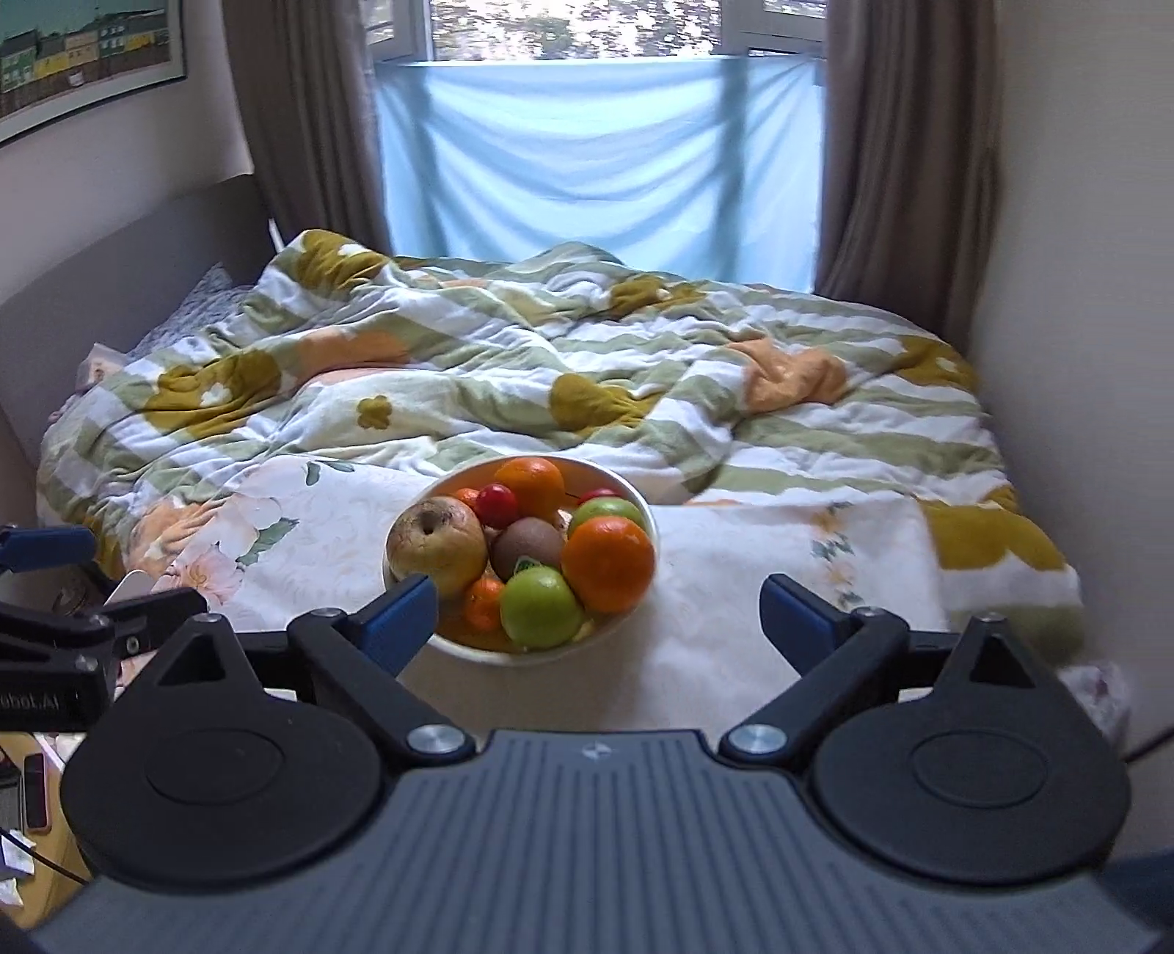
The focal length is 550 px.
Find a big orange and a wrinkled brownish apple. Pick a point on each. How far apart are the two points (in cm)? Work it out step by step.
Big orange: at (609, 561), depth ≈ 32.0 cm
Wrinkled brownish apple: at (438, 538), depth ≈ 34.4 cm
Gap across the image ≈ 11.1 cm
Depth gap = 34.4 - 32.0 = 2.4 cm
Straight-line distance = sqrt(gap across the image^2 + depth gap^2) = sqrt(11.1^2 + 2.4^2) = 11.4 cm
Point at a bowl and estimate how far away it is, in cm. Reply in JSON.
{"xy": [467, 643], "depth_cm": 33.6}
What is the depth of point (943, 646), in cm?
7.6
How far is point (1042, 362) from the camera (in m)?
0.790
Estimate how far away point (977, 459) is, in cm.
72.1
